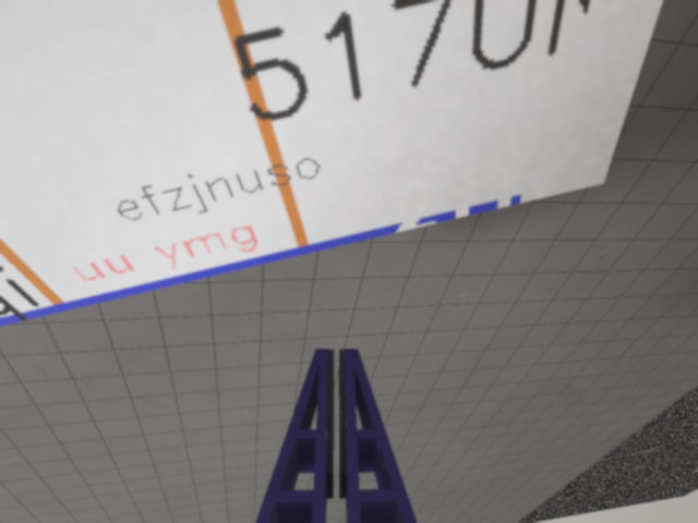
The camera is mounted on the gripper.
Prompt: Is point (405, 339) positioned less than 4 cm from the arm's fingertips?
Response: no

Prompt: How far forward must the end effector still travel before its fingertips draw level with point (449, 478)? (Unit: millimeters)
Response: 78 mm

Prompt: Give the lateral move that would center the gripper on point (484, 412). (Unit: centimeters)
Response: right 6.7 cm

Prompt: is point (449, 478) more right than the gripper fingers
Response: yes

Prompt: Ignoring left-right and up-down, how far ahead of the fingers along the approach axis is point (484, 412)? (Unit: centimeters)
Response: 6.2 cm

